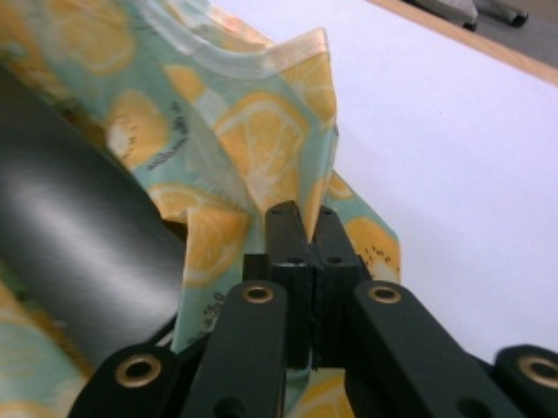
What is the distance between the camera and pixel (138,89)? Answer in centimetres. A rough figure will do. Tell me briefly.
In camera coordinates, pixel (138,89) has a depth of 17 cm.

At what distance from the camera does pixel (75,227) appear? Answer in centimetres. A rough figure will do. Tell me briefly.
Looking through the camera, pixel (75,227) is about 13 cm away.

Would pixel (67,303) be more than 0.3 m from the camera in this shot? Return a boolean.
False

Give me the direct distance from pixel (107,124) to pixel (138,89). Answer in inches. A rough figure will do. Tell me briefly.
distance from pixel (107,124) to pixel (138,89) is roughly 1 in

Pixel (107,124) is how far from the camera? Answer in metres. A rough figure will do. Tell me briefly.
The camera sees pixel (107,124) at a depth of 0.18 m.

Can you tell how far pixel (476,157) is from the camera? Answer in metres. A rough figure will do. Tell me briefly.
The depth of pixel (476,157) is 0.25 m.

